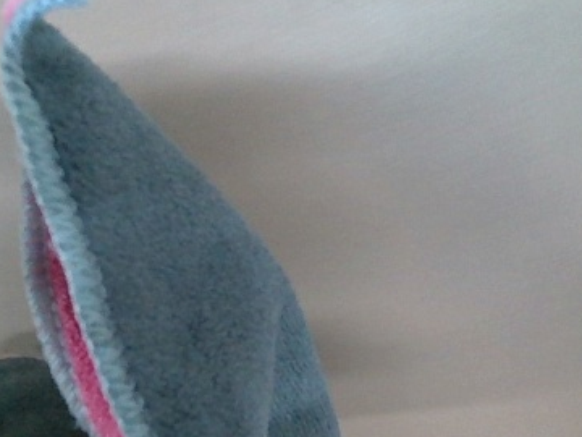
(1) the depth at the cloth at (172, 350)?
[a] 178 millimeters
[b] 275 millimeters
[c] 115 millimeters
[d] 74 millimeters
Solution: [c]
(2) the depth at pixel (477, 322)?
[a] 376 millimeters
[b] 262 millimeters
Solution: [b]
(3) the depth at pixel (472, 390)?
[a] 543 millimeters
[b] 269 millimeters
Solution: [b]
